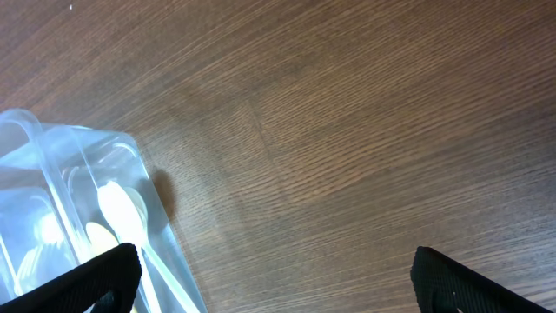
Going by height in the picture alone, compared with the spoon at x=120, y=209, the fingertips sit lower.
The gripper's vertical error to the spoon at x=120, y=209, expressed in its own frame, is 8.1 cm down.
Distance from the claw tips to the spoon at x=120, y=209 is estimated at 21.5 cm.
